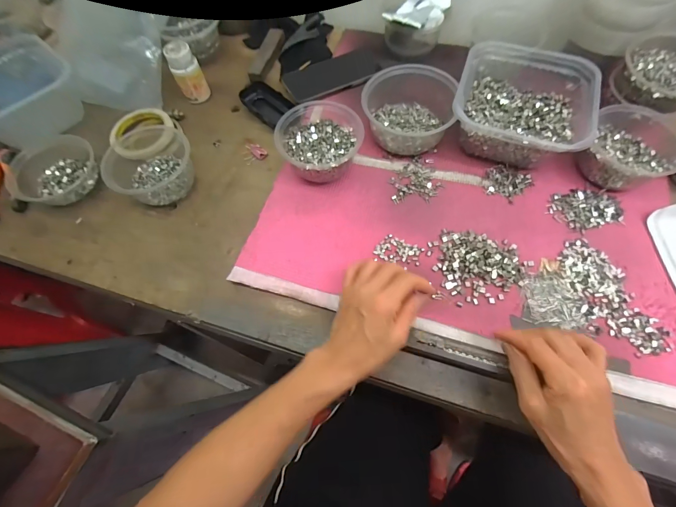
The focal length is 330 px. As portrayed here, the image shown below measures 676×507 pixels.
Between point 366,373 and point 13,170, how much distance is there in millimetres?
575

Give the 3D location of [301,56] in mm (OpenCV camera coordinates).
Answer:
(-67, -358, 597)

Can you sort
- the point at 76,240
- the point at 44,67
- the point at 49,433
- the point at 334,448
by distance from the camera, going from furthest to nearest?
the point at 44,67 → the point at 334,448 → the point at 76,240 → the point at 49,433

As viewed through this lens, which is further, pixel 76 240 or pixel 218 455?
pixel 76 240

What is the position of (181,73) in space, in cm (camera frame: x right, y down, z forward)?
(-24.5, -28.3, 51.6)

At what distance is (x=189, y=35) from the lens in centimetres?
59.3

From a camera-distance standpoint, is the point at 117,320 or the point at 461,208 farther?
the point at 117,320

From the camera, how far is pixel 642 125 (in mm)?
454

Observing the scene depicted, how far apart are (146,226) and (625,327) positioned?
2.000ft

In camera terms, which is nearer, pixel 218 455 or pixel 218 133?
pixel 218 455

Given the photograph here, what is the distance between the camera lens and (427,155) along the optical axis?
0.484m

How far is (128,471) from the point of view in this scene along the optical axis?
1.532 feet

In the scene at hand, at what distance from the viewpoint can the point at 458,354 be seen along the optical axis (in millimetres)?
349

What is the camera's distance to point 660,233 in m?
0.411

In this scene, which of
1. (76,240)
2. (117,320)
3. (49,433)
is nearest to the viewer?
(49,433)

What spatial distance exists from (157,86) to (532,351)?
640 mm

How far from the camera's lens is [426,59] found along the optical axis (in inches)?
23.16

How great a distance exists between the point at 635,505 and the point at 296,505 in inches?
15.27

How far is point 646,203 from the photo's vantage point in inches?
16.89

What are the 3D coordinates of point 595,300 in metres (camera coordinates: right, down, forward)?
(0.297, 0.054, 0.379)

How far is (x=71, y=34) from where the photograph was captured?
0.534 metres

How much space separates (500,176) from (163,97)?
546 millimetres

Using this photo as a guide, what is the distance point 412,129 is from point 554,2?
0.301 m
